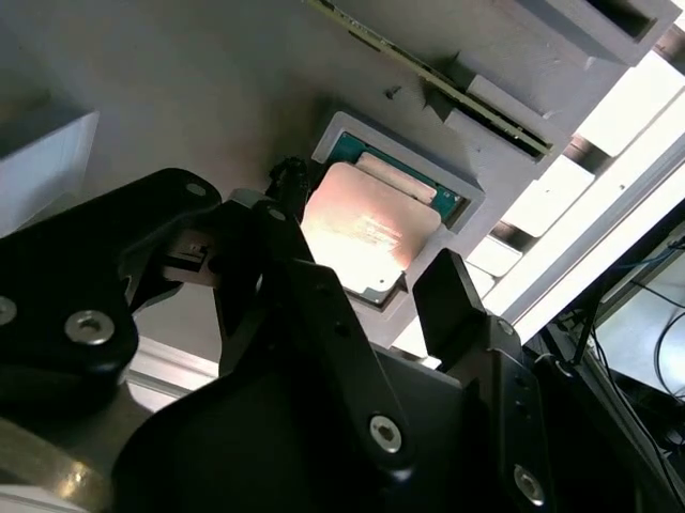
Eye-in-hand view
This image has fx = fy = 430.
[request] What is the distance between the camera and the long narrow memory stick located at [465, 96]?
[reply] 10.7 centimeters.
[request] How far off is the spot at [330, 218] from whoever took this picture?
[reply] 14.2 centimeters.
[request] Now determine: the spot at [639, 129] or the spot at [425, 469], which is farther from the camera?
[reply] The spot at [639, 129].
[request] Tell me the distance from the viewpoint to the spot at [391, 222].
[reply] 14.2 centimeters.
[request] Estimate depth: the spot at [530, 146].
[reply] 12.0 centimeters.
